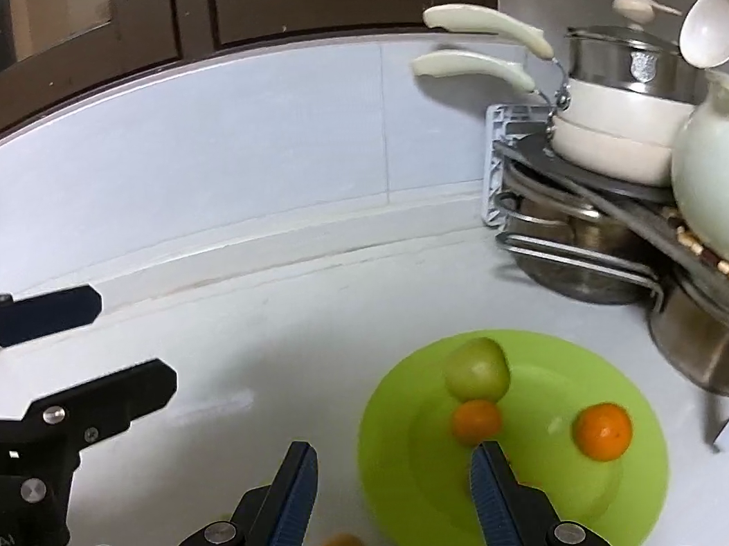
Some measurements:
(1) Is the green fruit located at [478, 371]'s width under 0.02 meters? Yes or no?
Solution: no
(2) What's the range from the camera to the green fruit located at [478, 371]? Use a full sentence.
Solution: Looking through the camera, the green fruit located at [478, 371] is about 0.289 meters away.
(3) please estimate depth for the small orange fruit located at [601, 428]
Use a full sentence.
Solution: The range from the camera to the small orange fruit located at [601, 428] is 0.253 meters.
